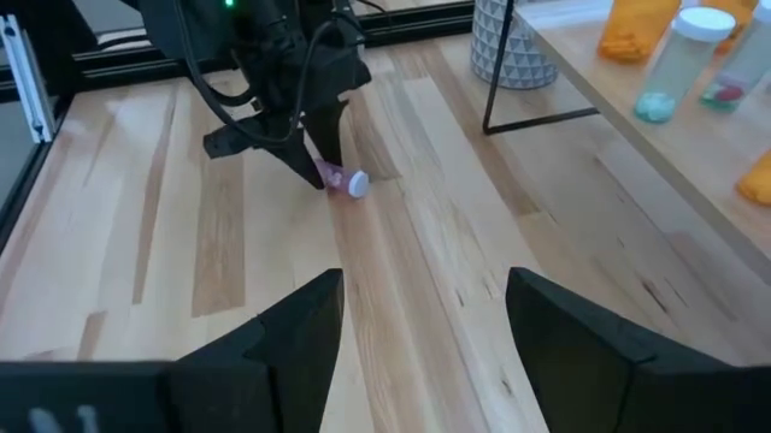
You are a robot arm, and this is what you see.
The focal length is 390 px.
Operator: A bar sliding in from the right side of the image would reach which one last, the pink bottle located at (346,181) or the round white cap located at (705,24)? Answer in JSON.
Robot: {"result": "the pink bottle"}
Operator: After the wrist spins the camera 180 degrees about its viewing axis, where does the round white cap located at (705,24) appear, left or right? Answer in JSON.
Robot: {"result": "left"}
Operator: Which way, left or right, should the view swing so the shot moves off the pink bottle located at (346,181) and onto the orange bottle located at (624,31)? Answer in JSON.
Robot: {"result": "right"}
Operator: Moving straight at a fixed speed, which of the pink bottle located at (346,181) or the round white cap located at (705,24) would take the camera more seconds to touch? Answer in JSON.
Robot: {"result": "the pink bottle"}
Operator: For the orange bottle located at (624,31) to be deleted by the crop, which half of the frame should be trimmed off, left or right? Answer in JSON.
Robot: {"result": "right"}
